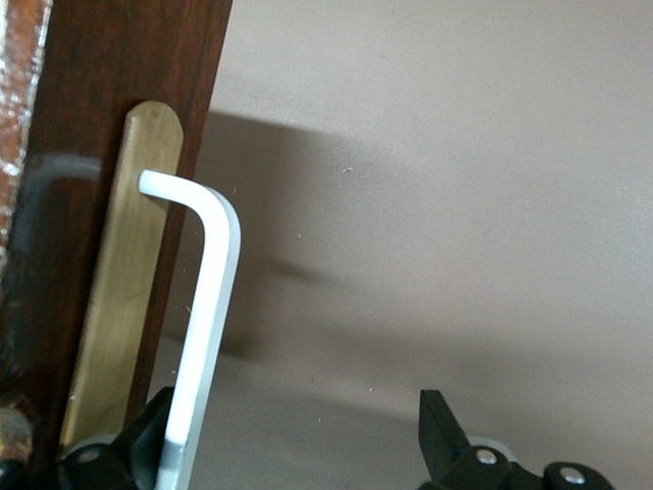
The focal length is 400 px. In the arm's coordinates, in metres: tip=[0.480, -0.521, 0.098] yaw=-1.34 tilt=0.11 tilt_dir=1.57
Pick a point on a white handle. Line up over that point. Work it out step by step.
White handle: pixel (214, 209)
Spot straight below the gripper: (332, 327)
Offset right in the picture ≈ -0.016 m
Offset up in the picture ≈ 0.077 m
Picture right, in the arm's axes = (cos(yaw), sin(yaw)) = (cos(-1.34), sin(-1.34)) = (0.229, -0.973)
Picture up, in the arm's axes = (-sin(yaw), cos(yaw)) = (0.973, 0.229)
Move = offset right × picture right + offset up × picture up = -0.016 × (0.229, -0.973) + 0.077 × (0.973, 0.229) = (0.071, 0.033) m
Goal = tip + move = (0.480, -0.521) + (0.071, 0.033) = (0.551, -0.488) m
Distance to move = √(0.071² + 0.033²) = 0.078 m
Lined up before moving (within 0.02 m)? 0.078 ≥ 0.02, so no
